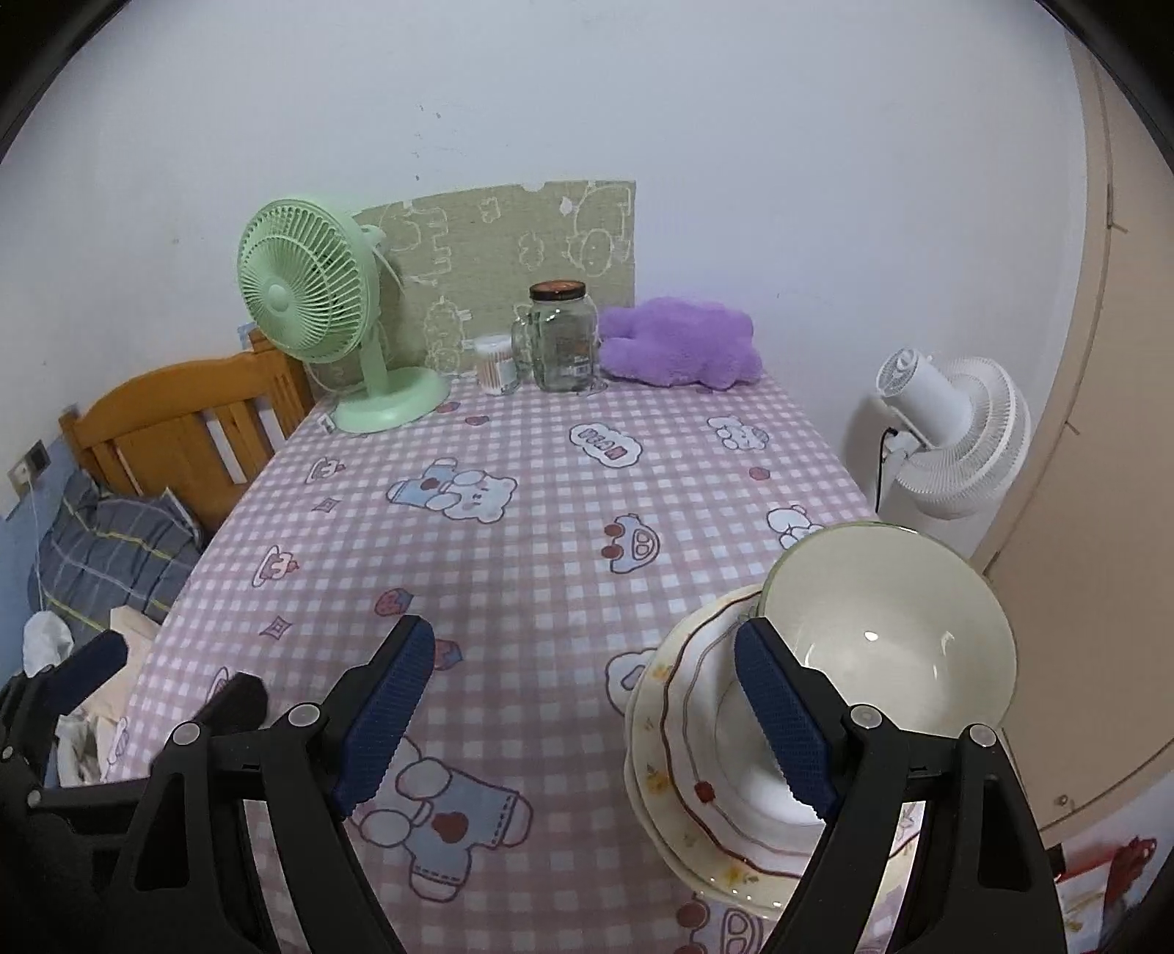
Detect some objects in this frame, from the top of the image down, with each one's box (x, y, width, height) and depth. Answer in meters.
green electric fan: [238, 199, 210, 235], 0.360 m
glass jar: [522, 280, 77, 113], 0.531 m
purple plush toy: [599, 297, 163, 93], 0.562 m
white bowl: [759, 522, 257, 215], 0.180 m
white floral plate: [630, 586, 293, 325], 0.164 m
white floral plate: [660, 593, 163, 282], 0.183 m
white floral plate: [624, 673, 157, 247], 0.155 m

